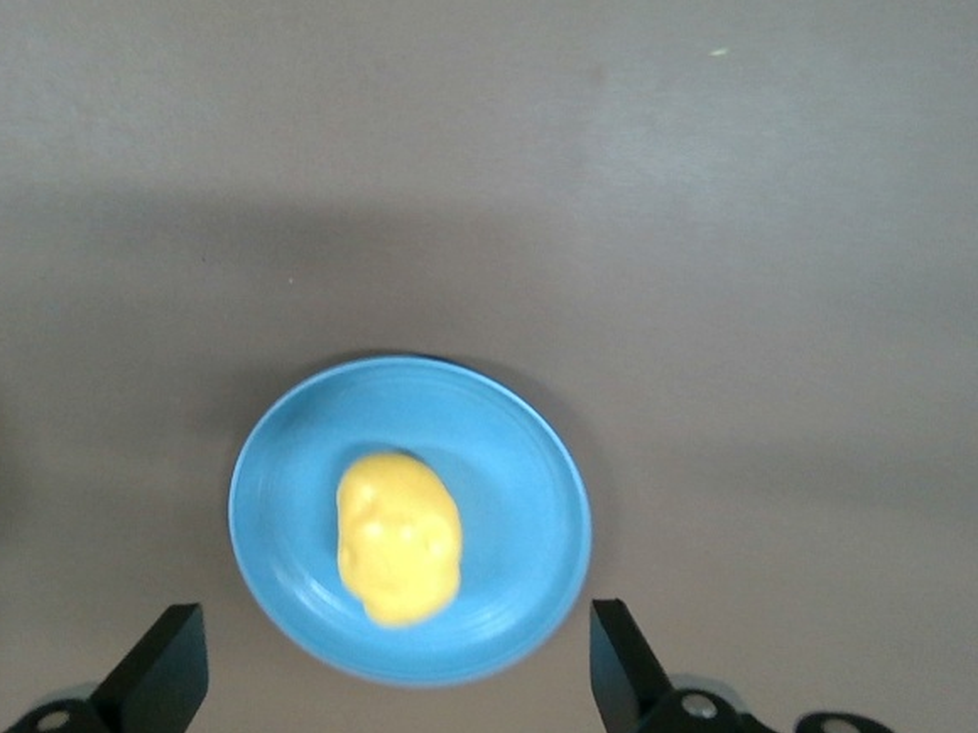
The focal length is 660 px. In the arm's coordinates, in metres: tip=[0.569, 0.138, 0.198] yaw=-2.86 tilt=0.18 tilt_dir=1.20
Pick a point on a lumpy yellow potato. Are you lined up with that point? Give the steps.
Lumpy yellow potato: at (401, 539)
Where the gripper would land: (457, 398)
Offset right in the image ≈ -0.025 m
Offset up in the image ≈ -0.060 m
Image right, in the arm's axes = (cos(yaw), sin(yaw)) = (cos(-2.86), sin(-2.86)) = (-0.961, -0.278)
Image up, in the arm's axes = (-sin(yaw), cos(yaw)) = (0.278, -0.961)
Move = offset right · image right + offset up · image up = -0.025 · (-0.961, -0.278) + (-0.060) · (0.278, -0.961) = (0.007, 0.065) m
Goal = tip + move = (0.569, 0.138) + (0.007, 0.065) = (0.576, 0.203) m
Length of the move = √(0.007² + 0.065²) = 0.065 m
Lined up (within 0.02 m)? 0.065 ≥ 0.02, so no
